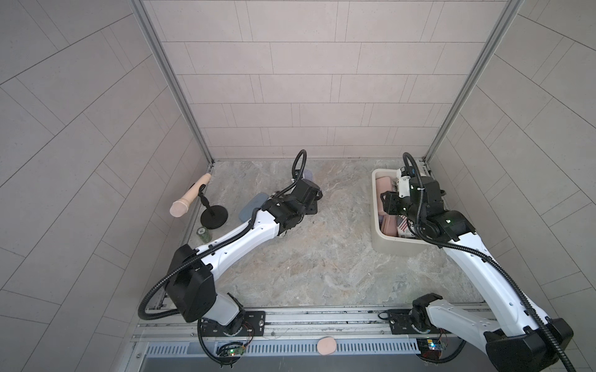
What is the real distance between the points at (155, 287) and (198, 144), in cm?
89.2
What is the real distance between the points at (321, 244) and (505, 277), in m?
0.59
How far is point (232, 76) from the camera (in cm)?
92.4
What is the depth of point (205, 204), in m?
0.90
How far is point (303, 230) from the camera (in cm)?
96.1
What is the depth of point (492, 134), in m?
0.84
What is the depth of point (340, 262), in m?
0.88
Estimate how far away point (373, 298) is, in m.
0.80
